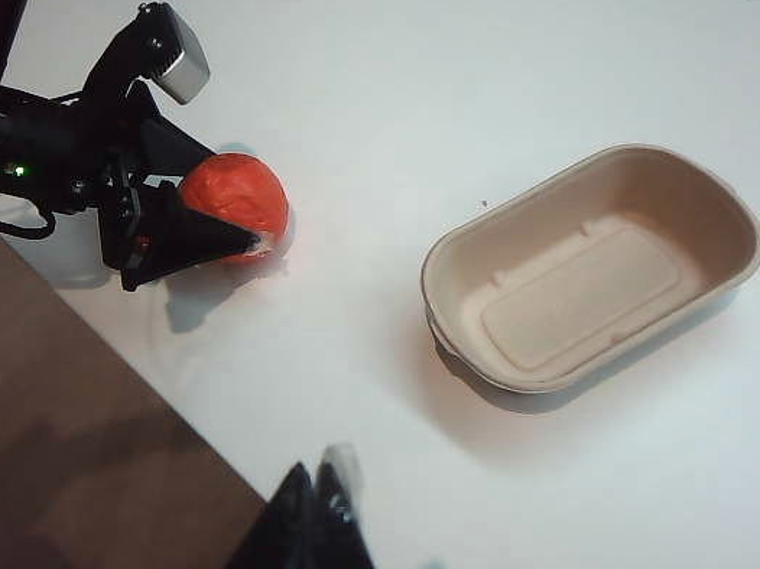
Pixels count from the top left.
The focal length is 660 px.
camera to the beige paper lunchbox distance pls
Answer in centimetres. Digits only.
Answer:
41.7
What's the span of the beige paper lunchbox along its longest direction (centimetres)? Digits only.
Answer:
19.2
